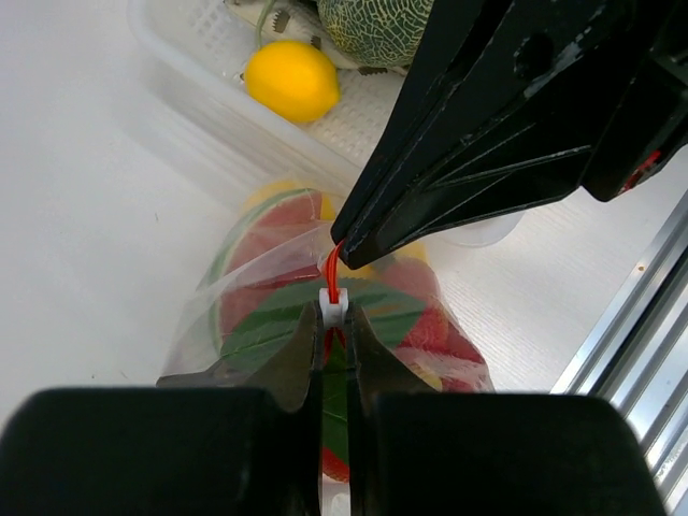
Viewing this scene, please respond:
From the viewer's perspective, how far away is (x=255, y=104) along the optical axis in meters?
0.310

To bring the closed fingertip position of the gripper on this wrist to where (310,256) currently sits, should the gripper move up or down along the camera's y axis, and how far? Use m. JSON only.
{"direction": "up", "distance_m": 0.022}

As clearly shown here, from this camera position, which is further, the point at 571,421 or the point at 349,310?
the point at 349,310

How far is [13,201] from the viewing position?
16.55 inches

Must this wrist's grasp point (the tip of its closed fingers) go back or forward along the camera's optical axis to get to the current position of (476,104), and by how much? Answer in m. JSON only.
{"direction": "back", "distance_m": 0.050}

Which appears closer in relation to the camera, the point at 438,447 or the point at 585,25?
the point at 438,447

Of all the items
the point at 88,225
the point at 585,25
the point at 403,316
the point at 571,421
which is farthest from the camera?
the point at 88,225

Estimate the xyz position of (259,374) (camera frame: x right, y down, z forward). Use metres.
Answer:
(-0.018, 0.023, 0.087)

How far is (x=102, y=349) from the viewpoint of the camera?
1.291ft

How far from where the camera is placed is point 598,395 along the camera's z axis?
0.369 m

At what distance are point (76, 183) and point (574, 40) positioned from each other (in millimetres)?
466

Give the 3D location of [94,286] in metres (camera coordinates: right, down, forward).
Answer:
(-0.244, 0.024, 0.404)

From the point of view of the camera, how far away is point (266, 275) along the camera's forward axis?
0.183 m

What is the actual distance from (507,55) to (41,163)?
486 mm

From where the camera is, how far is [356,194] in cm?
13.2

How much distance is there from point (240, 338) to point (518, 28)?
5.22 inches

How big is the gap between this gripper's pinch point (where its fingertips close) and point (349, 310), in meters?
0.013

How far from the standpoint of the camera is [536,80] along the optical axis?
89mm

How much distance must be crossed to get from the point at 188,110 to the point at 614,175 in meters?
0.410

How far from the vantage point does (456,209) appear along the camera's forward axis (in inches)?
5.66

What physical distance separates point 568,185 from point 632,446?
0.403ft

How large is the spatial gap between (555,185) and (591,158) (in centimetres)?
1.7

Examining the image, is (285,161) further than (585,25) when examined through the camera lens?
Yes

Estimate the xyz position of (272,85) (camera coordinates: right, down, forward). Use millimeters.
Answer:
(-62, -151, 357)

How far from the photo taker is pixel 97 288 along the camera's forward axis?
1.322 feet

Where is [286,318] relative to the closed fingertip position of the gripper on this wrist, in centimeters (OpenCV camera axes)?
(-2.1, 0.3, 1.3)

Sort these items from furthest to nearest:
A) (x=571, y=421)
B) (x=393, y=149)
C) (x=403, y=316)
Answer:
1. (x=403, y=316)
2. (x=393, y=149)
3. (x=571, y=421)
